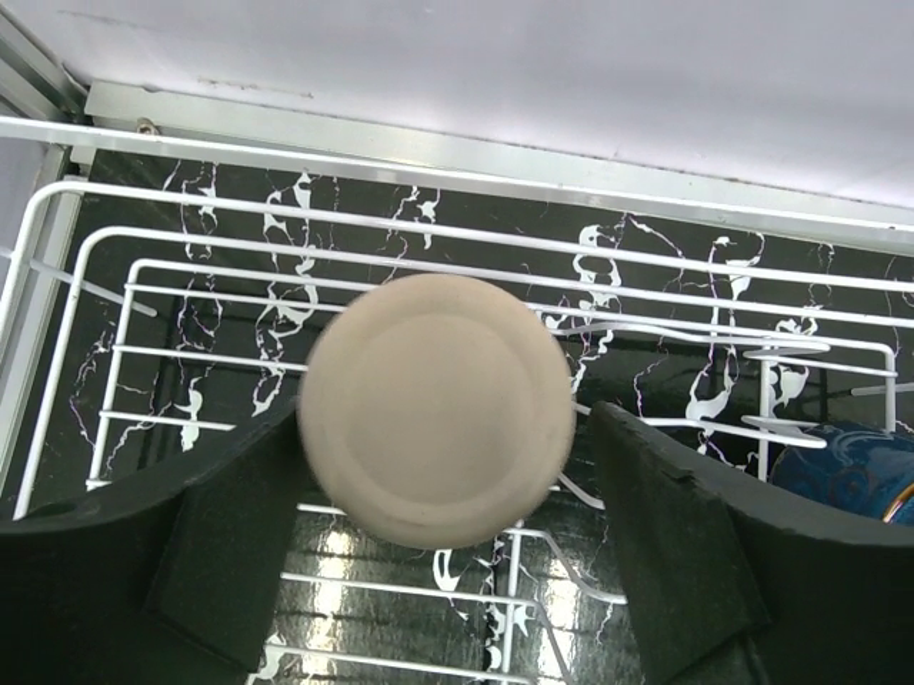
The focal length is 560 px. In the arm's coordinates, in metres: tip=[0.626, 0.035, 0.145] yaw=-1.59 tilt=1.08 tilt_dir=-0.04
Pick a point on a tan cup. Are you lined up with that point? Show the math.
Tan cup: pixel (436, 411)
Going straight down, the gripper lands at: (452, 419)
Error right in the picture ≈ -0.004 m
Error up in the picture ≈ -0.001 m
Picture right, in the arm's axes = (cos(yaw), sin(yaw)) = (cos(-1.59), sin(-1.59)) = (-0.019, -1.000)
Picture up, in the arm's axes = (-sin(yaw), cos(yaw)) = (1.000, -0.019)
Move = error right × picture right + error up × picture up = -0.004 × (-0.019, -1.000) + (-0.001) × (1.000, -0.019) = (-0.001, 0.004) m
New position = tip + move = (0.626, 0.035) + (-0.001, 0.004) = (0.625, 0.039) m
Length of the move = √((-0.001)² + 0.004²) = 0.004 m
Lined up (within 0.02 m)? 0.004 < 0.02, so yes
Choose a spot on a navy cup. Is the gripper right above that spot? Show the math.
Navy cup: pixel (857, 471)
Going straight down, the gripper lands at: (452, 419)
Error right in the picture ≈ 0.154 m
Error up in the picture ≈ -0.013 m
Picture right, in the arm's axes = (cos(yaw), sin(yaw)) = (cos(-1.59), sin(-1.59)) = (-0.019, -1.000)
Picture up, in the arm's axes = (-sin(yaw), cos(yaw)) = (1.000, -0.019)
Move = error right × picture right + error up × picture up = 0.154 × (-0.019, -1.000) + (-0.013) × (1.000, -0.019) = (-0.016, -0.154) m
New position = tip + move = (0.626, 0.035) + (-0.016, -0.154) = (0.610, -0.119) m
Length of the move = √((-0.016)² + (-0.154)²) = 0.155 m
Lined up (within 0.02 m)? 0.155 ≥ 0.02, so no
